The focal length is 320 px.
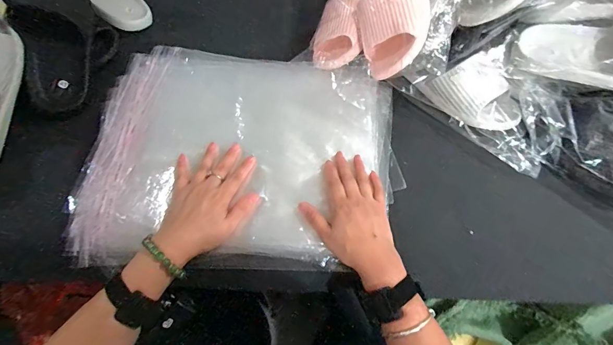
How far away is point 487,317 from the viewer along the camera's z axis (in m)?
0.70

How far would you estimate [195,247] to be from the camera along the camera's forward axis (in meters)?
0.41

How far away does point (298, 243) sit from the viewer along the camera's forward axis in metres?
0.43

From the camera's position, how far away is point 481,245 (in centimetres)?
50.4

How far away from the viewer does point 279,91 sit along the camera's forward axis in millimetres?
521

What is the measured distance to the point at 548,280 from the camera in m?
0.49

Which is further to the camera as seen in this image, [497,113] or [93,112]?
[93,112]

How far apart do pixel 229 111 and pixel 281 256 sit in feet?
0.80

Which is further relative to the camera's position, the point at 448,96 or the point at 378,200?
the point at 448,96

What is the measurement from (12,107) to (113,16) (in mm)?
236

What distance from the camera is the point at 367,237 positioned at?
40.2 cm

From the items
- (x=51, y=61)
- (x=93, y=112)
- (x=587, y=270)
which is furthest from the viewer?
(x=93, y=112)

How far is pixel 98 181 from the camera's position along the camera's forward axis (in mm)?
439

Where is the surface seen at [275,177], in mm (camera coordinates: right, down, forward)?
(-46, 8, 475)

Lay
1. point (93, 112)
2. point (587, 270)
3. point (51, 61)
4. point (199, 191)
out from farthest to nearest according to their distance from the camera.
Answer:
point (93, 112) → point (51, 61) → point (587, 270) → point (199, 191)

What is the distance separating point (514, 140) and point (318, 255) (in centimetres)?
36.7

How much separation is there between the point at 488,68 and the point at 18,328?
3.246ft

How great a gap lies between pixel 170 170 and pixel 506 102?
557mm

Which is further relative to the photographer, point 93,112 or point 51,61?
point 93,112

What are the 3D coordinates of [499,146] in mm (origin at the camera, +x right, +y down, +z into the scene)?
(306, -42, 506)

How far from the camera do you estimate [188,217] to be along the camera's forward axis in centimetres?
40.9

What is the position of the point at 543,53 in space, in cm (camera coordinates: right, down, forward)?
(37.4, -18.8, 50.5)

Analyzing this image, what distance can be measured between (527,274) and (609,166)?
7.44 inches
